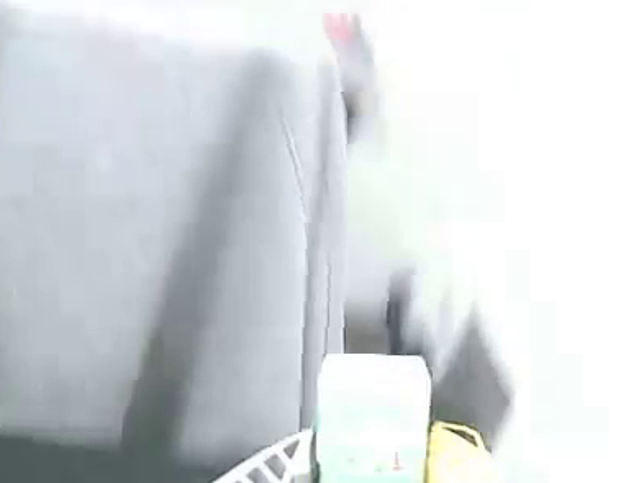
The range from the camera to the point at 35,267 is 24 inches.
Between the point at 220,361 and the point at 549,346, the distance is 28 inches.
Of the pair the point at 618,331 and the point at 333,112, the one farther out is the point at 618,331.
distance from the point at 76,320 to the point at 333,112 is roughly 11 inches
The z-distance from the camera to the point at 220,361 is 29 inches.
